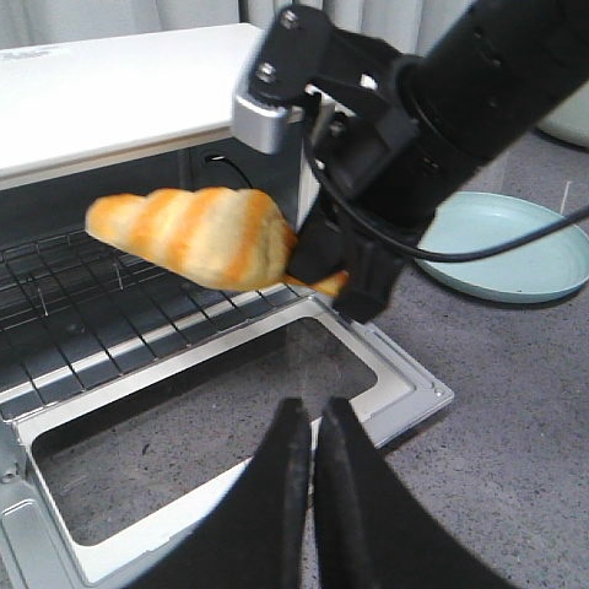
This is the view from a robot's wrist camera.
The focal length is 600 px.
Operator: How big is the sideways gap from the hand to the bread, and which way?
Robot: 0.047 m to the left
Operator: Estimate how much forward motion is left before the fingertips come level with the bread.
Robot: 0.217 m
